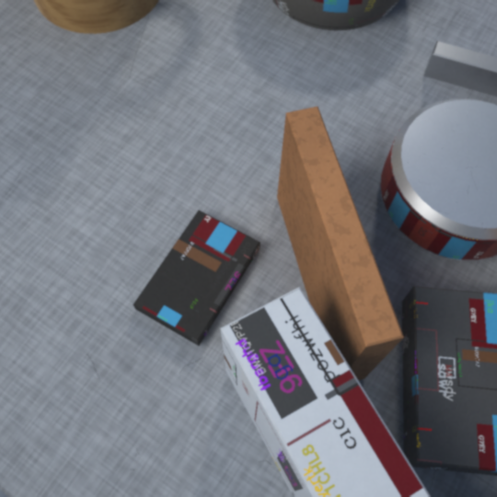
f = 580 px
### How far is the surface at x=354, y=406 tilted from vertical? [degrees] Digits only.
90

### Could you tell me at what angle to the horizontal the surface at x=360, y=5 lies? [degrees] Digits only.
83

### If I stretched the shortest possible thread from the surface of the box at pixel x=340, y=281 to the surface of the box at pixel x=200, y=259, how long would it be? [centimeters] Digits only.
1.7

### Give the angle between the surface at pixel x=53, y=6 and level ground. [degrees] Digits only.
86

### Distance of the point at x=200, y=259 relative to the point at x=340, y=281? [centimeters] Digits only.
9.7

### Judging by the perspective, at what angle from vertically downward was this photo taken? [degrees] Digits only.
24

